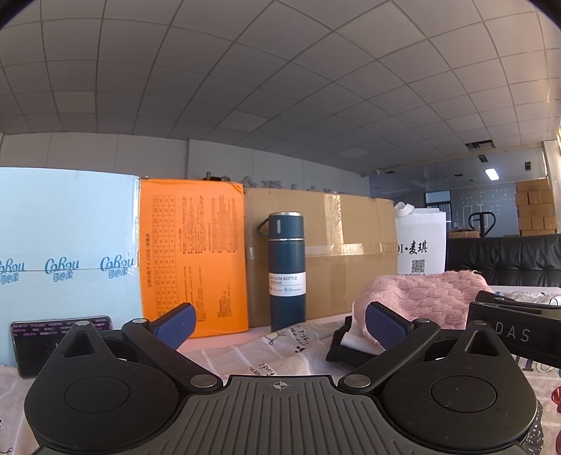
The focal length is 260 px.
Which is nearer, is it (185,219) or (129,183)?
(129,183)

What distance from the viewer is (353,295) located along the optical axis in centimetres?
59.3

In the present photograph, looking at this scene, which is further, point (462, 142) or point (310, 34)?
point (462, 142)

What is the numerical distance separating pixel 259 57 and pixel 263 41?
0.239 m

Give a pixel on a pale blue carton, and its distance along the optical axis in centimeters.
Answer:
[66,251], 26.3 centimeters

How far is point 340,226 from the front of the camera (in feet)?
1.905

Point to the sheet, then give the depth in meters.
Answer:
[245, 353], 0.341 meters

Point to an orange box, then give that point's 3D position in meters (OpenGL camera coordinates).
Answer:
[190,258], at (-0.158, -0.031, -0.436)

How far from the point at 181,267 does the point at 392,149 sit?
4815 mm

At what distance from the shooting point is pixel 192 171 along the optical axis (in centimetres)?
389.2

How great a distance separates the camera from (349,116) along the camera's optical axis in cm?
325.6

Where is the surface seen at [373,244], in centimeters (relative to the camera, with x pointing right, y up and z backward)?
(22.5, -0.9, -61.6)

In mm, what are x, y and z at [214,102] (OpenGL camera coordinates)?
(-837, 1722, -2834)

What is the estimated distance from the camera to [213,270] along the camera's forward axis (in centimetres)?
45.3

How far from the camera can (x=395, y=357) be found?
72 mm

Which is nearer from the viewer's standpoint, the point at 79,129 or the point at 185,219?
the point at 185,219

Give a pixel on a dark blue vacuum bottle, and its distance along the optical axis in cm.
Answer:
[287, 272], 44.1 cm

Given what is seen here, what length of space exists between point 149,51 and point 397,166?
5075 mm

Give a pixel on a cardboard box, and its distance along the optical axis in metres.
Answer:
(336, 251), 0.574 metres

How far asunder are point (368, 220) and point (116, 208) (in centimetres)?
53.8

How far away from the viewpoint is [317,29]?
1.635 meters

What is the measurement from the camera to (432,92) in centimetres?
234.9

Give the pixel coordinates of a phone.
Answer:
(52, 335)
